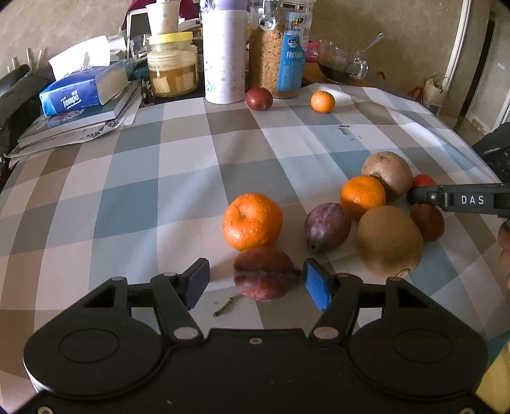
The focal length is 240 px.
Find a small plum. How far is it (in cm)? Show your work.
Position in the image: (259, 98)
Edges: (244, 99), (273, 99)
Apparent size = 273 - 244 = 29 px
True size ≈ 4.0 cm
Depth = focal length · true size / apparent size = 240 · 4.0 / 29 = 33.1 cm
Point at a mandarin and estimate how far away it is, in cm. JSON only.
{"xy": [322, 101], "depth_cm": 32.6}
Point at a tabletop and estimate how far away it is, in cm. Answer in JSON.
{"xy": [178, 178], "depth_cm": 22.8}
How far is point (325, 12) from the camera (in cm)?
109.8
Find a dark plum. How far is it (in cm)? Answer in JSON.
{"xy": [265, 274], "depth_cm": 13.6}
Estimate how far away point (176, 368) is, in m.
0.045
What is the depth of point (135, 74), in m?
0.425
